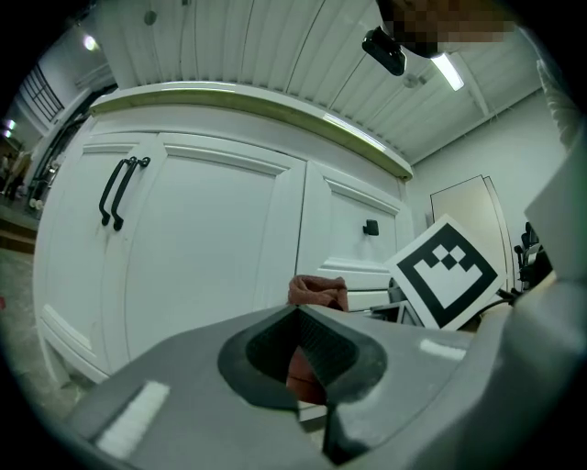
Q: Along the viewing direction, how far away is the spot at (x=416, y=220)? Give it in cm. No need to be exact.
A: 197 centimetres.
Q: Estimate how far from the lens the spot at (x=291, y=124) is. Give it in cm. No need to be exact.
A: 26 centimetres.
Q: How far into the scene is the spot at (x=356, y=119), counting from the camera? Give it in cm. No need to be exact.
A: 178 centimetres.
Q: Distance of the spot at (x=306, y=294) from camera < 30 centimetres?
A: Yes.
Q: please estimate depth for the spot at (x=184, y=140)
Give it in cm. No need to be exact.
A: 18 centimetres.
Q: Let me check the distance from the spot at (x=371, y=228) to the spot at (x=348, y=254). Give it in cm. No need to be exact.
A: 7 centimetres.
